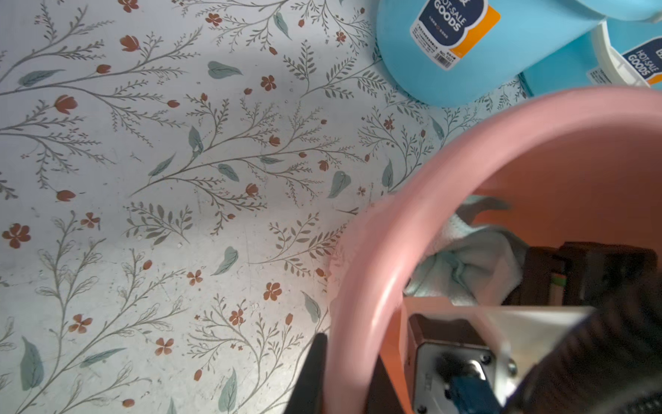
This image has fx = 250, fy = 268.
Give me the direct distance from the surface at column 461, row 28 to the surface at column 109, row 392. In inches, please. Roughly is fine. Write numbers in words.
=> fifteen inches
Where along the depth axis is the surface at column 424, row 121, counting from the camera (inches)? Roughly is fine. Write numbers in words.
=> twelve inches
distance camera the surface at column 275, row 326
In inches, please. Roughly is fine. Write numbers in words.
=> nine inches
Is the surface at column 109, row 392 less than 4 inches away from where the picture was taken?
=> no
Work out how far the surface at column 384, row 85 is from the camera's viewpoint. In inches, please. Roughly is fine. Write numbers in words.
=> twelve inches
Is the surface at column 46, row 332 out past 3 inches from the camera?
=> yes
